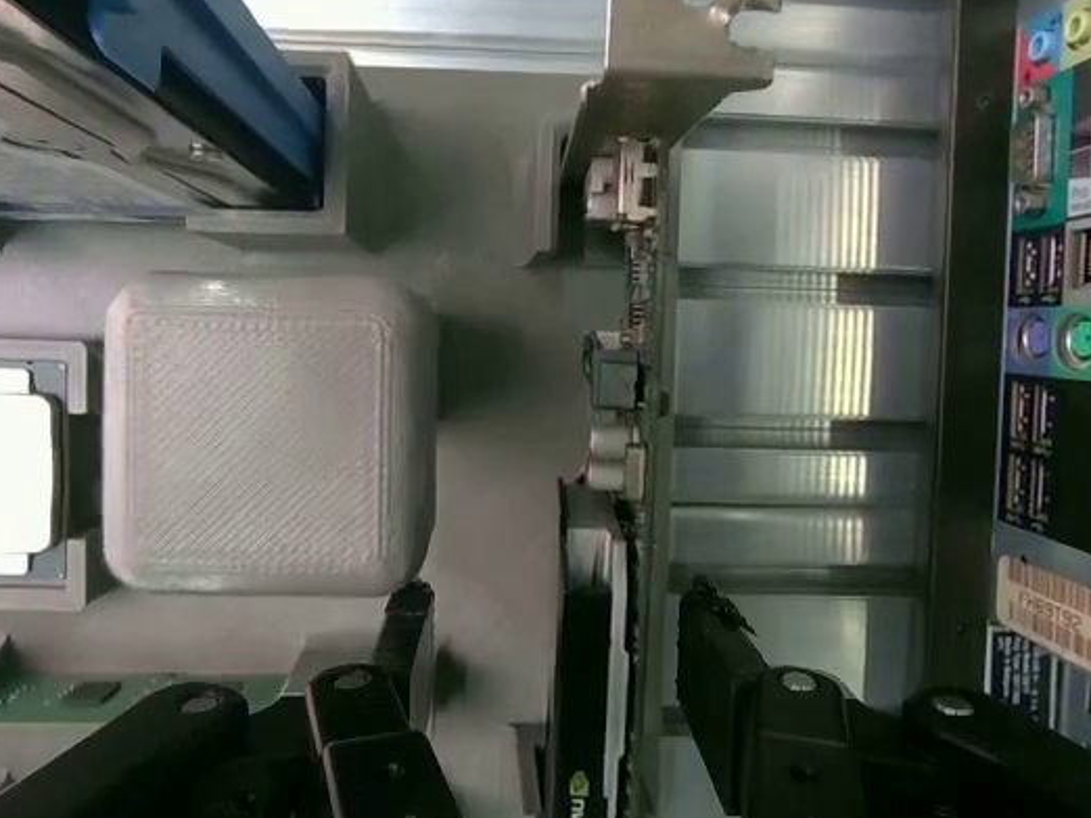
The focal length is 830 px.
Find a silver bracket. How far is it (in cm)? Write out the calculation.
Position in the image: (674, 59)
Endpoints: (605, 69), (761, 87)
Size in the image = sqrt((761 - 605)^2 + (87 - 69)^2) = 157 px
True size: about 1.9 cm
Distance = focal length * true size / size in the image = 830 * 1.9 / 157 = 10.0 cm
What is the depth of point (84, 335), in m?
0.205
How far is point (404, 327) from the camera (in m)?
0.073
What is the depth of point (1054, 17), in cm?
19.0
